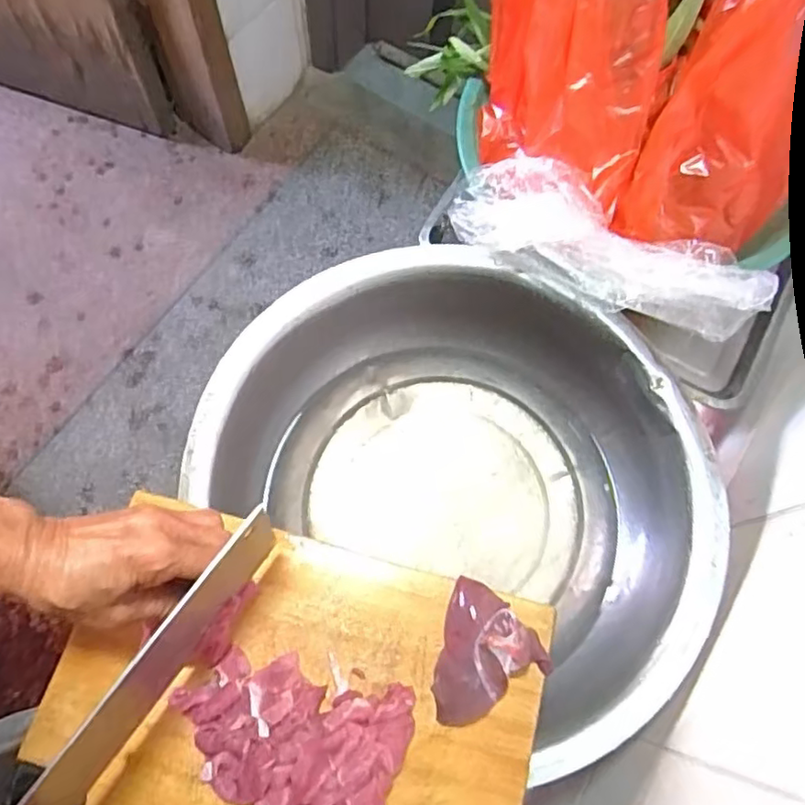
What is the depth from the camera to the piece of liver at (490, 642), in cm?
44.2
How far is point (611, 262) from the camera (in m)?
0.544
